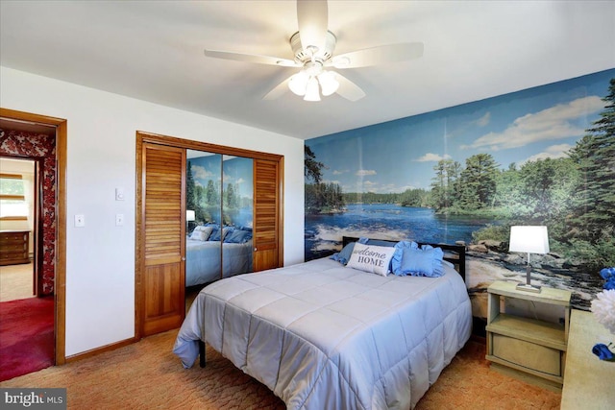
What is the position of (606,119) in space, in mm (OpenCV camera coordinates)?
(2407, -688, 2266)

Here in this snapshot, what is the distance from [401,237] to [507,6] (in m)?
2.46

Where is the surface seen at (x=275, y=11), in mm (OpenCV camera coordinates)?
(-177, -1068, 1550)

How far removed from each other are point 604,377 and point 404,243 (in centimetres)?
197

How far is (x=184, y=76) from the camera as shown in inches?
92.2

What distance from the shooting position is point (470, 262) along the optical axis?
2.91m

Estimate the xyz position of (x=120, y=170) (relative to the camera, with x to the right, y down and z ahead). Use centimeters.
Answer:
(-185, -34, 279)

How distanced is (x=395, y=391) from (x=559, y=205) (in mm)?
2152

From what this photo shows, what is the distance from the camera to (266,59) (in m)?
1.62

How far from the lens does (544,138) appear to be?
253cm

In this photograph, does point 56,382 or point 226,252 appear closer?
point 56,382

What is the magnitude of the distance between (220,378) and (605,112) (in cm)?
377

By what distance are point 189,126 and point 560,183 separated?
3.73m

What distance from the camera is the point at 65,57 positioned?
2.05 m

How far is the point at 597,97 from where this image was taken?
2301 mm

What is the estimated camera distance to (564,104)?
243 cm

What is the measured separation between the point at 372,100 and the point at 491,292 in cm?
209

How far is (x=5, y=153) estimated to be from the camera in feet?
12.1

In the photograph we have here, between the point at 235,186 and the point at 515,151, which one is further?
the point at 235,186

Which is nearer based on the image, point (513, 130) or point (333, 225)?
point (513, 130)

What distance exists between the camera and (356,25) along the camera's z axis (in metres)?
1.67

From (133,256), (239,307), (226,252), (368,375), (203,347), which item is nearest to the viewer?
(368,375)

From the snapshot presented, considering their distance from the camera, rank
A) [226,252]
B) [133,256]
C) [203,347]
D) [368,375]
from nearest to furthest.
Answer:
[368,375] → [203,347] → [133,256] → [226,252]
